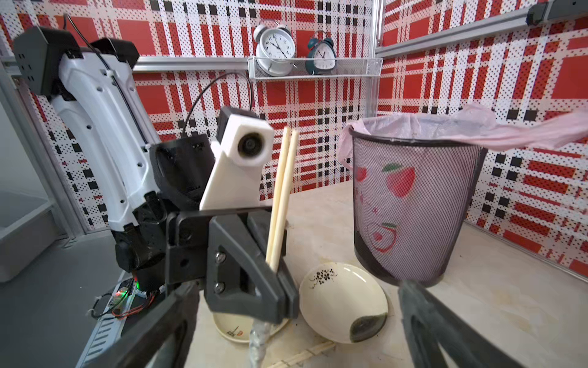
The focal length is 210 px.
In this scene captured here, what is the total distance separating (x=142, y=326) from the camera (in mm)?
72

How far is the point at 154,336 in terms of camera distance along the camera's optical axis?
71 millimetres

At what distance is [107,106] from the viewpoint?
0.26m

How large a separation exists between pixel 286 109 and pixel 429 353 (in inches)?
28.57

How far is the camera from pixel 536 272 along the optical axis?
16.16 inches

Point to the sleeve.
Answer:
[257, 340]

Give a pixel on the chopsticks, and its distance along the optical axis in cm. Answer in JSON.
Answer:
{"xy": [282, 191], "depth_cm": 11.4}

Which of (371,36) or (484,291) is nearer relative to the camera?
(484,291)

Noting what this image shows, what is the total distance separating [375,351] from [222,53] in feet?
2.44

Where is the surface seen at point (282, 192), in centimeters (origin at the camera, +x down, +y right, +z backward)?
(0.6, -0.7, -11.4)

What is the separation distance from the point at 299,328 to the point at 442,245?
0.28 m

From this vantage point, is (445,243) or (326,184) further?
(326,184)

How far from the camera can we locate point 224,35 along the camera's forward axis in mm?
599

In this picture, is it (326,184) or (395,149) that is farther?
(326,184)

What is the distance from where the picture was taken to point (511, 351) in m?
0.29

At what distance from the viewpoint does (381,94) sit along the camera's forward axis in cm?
81.9

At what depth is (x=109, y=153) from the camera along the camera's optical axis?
0.32m

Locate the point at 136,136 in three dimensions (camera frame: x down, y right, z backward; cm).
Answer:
(-5.5, -21.2, -27.1)

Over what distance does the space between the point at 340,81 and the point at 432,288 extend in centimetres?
67.7
